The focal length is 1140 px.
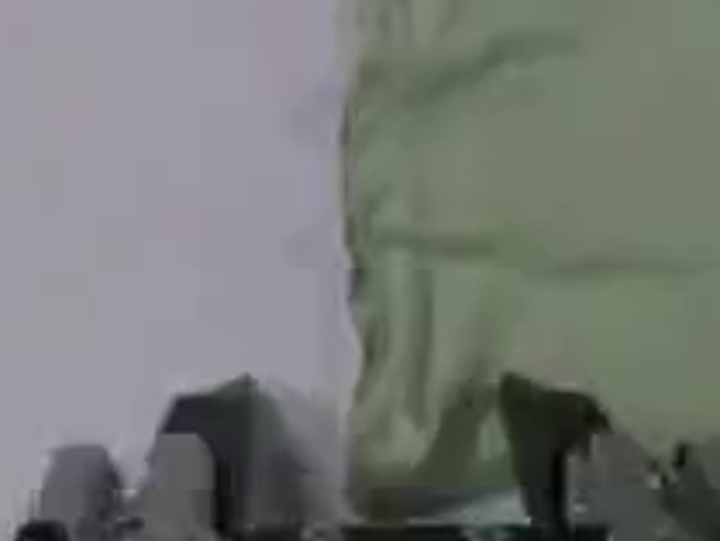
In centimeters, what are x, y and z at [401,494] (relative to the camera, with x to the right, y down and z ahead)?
(0.7, 4.2, 22.3)

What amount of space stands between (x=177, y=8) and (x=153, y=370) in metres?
0.158

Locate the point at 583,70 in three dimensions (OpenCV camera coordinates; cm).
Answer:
(6.5, -5.9, 33.3)

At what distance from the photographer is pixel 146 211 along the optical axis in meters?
0.286

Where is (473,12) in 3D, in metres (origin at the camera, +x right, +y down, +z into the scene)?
(0.036, -0.083, 0.358)

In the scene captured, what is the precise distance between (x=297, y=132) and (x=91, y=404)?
0.106m

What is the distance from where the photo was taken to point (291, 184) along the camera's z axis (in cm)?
29.5

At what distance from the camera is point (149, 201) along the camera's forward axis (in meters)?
0.288

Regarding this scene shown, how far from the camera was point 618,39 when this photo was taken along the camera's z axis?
0.347 metres

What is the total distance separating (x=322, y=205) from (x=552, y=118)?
0.236 feet

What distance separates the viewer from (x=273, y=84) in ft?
1.082

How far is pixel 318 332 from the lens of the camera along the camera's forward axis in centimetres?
25.5

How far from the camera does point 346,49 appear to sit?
0.345 meters

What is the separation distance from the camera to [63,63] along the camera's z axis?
1.102 ft

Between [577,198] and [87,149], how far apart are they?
0.426 feet

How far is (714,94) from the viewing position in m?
0.326
